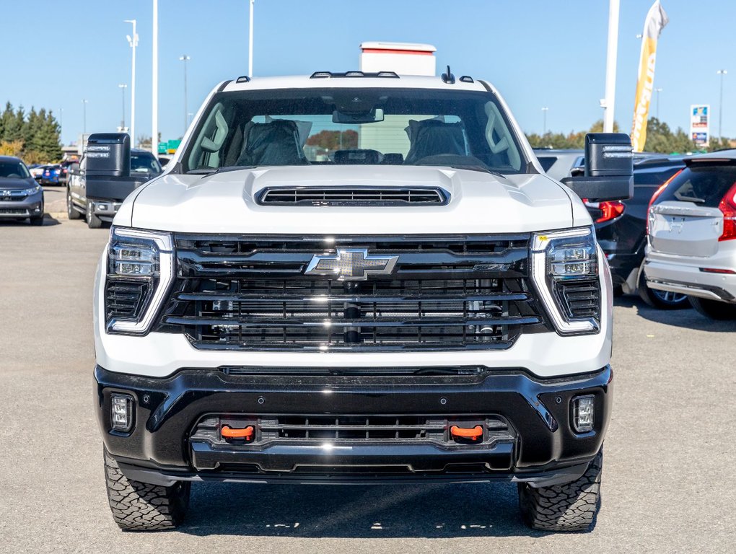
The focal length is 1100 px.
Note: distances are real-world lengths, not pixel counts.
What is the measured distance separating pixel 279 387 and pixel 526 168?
2.06 metres

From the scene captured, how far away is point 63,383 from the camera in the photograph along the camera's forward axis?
8.11 meters

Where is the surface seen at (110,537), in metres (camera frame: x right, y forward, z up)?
(-1.12, 4.77, -1.13)

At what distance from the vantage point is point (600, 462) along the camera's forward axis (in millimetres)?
4664

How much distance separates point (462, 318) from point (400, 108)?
216 cm

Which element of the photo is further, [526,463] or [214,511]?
[214,511]

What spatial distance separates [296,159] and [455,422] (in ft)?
7.02

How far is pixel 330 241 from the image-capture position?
414 cm

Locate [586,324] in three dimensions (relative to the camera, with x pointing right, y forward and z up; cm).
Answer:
(84, 425, -18)

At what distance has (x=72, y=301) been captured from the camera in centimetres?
1289

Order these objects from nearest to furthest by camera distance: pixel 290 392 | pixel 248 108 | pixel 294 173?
pixel 290 392 → pixel 294 173 → pixel 248 108

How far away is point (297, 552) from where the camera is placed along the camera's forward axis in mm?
4594

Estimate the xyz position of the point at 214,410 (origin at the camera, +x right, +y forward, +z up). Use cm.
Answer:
(-57, 407, -50)

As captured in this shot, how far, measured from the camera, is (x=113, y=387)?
4.20 metres

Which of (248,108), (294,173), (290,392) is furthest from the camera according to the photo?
(248,108)

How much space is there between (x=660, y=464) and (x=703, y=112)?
203ft

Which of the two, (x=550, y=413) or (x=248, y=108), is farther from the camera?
(x=248, y=108)

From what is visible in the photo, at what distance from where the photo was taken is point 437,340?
421 cm

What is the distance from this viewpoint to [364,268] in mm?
4133

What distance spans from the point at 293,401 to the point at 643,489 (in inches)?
92.4

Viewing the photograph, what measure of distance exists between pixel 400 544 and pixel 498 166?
2009 mm

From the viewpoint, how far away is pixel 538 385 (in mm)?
4125

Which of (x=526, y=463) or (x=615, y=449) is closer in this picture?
(x=526, y=463)
